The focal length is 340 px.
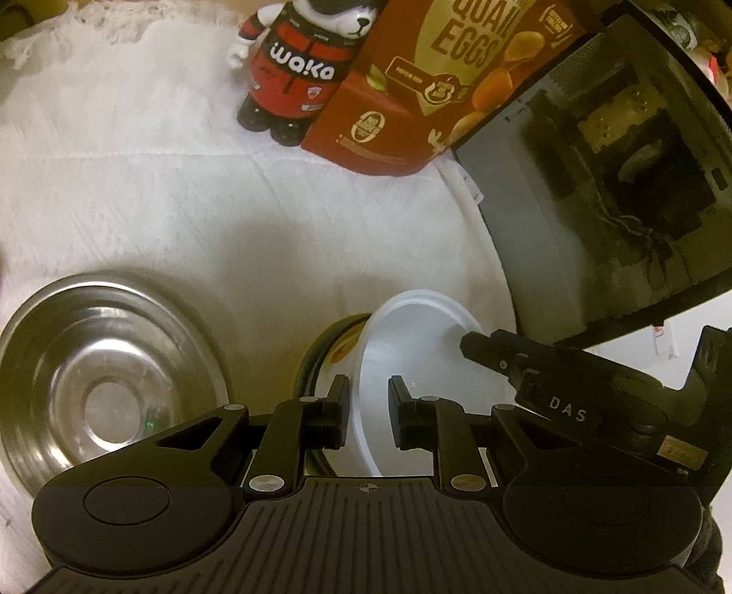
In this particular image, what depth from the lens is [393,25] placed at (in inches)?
8.74

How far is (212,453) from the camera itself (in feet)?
0.216

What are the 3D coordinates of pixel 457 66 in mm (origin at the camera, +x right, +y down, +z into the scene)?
(87, -221, 260)

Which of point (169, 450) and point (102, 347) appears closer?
point (169, 450)

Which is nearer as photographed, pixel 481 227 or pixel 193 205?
pixel 193 205

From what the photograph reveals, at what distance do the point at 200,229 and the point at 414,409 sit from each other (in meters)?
0.261

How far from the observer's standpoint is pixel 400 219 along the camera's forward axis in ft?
1.380

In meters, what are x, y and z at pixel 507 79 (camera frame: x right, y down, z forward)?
(0.180, -0.281, 0.344)

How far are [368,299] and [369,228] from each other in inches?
3.53

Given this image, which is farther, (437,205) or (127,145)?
(437,205)

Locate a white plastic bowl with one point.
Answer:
(412, 361)

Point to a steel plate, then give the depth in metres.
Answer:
(101,375), 0.189 metres

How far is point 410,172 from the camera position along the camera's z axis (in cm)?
45.4

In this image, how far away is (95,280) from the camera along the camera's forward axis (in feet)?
0.580

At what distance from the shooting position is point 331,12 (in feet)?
0.660

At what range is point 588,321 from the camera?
0.340 metres

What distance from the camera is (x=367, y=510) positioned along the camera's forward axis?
0.053 m

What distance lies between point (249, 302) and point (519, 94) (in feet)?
1.446

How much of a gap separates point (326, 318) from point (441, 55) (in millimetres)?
271
